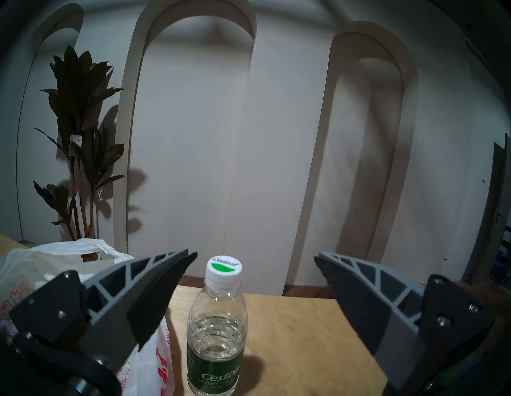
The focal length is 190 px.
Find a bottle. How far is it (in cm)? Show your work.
Position in the image: (217, 332)
Edges: (186, 325), (247, 325)
Size in pixels = 247 - 186 = 61 px
True size ≈ 5.7 cm
Distance from the camera = focal length * true size / size in pixels = 190 * 5.7 / 61 = 17.8 cm
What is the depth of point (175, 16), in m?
1.18
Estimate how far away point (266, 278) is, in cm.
144.6
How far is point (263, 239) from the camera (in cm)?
137.6
